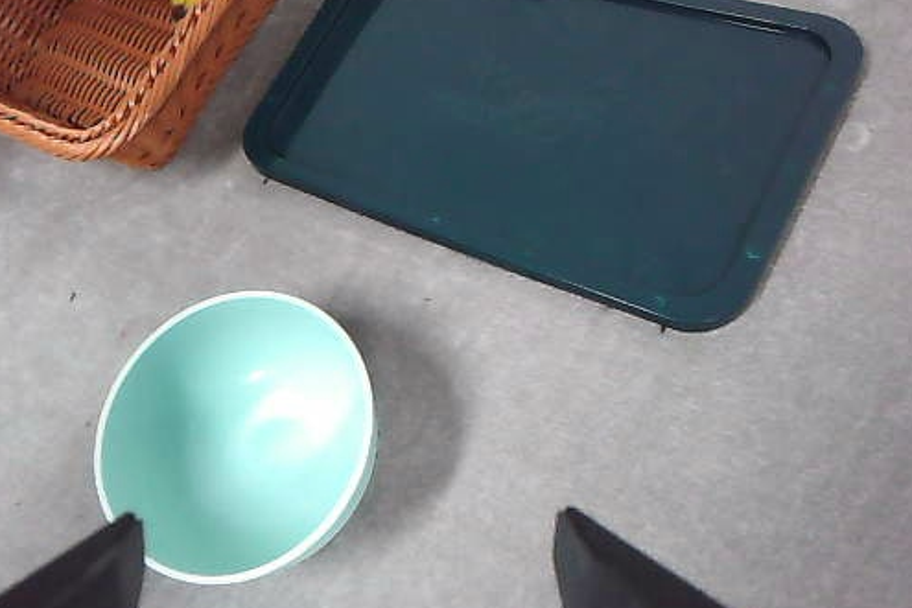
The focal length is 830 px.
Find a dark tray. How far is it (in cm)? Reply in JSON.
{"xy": [605, 137], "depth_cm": 38.8}
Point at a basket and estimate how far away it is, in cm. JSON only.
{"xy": [72, 63], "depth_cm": 51.5}
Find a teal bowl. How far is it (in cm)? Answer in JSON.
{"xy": [236, 422], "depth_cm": 39.4}
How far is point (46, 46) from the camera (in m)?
0.529
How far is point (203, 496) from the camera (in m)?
0.383
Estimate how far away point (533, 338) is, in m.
0.366
